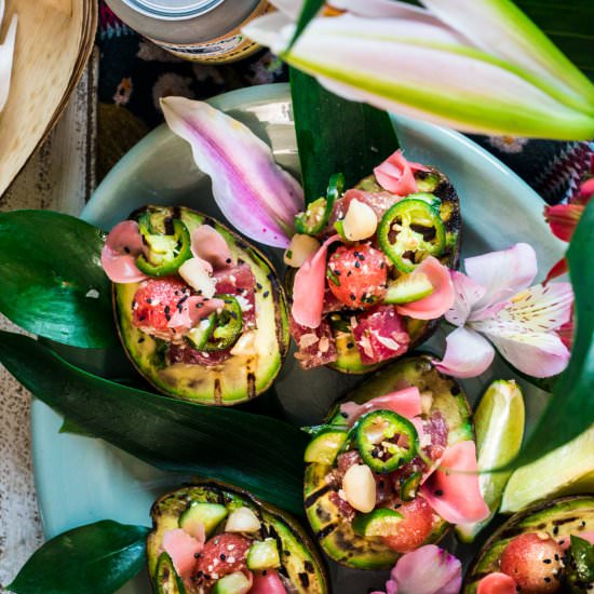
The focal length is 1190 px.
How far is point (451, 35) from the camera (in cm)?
32.8
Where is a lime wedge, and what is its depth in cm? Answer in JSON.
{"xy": [495, 446], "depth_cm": 52.8}
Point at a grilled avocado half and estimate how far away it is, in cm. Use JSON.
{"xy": [315, 472], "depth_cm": 51.5}
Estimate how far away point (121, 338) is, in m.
0.532
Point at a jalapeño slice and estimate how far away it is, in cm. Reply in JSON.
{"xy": [412, 233], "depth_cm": 49.6}
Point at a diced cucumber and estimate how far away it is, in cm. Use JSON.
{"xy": [377, 523], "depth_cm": 49.7}
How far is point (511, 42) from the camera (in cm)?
32.8
